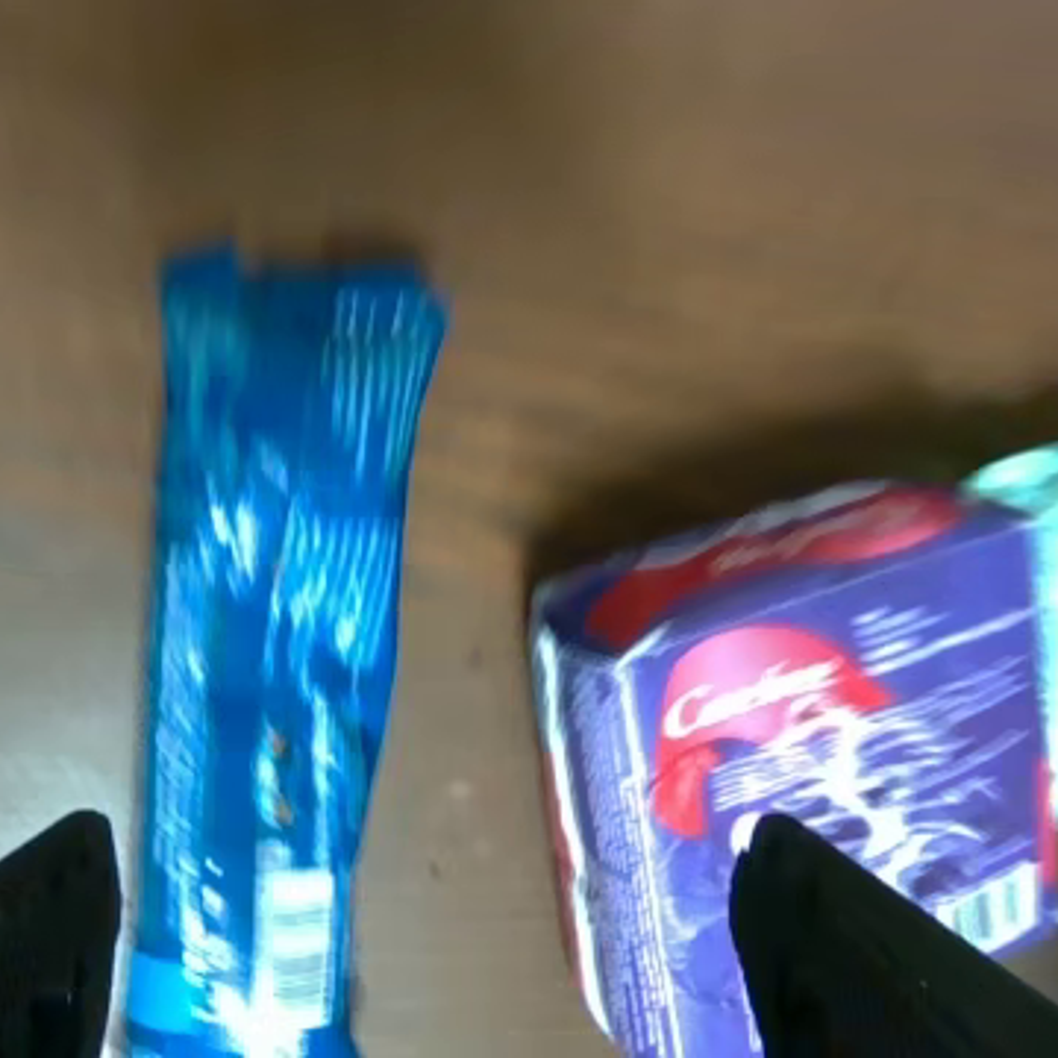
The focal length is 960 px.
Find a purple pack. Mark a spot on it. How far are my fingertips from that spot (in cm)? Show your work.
Where the fingertips would meet: pixel (412, 869), depth ≈ 9.5 cm
Purple pack: pixel (789, 671), depth ≈ 20.3 cm
Ahead = object depth - fingertip depth = 20.3 - 9.5 = 10.8 cm
Right of the fingertips ≈ 7.9 cm
Down from the fingertips ≈ -0.4 cm
Total distance = √(ahead² + right² + down²) = √(10.8² + 7.9² + (-0.4)²) = 13.4 cm
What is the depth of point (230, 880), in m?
0.21
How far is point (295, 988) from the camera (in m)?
0.21
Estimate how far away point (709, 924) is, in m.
0.21
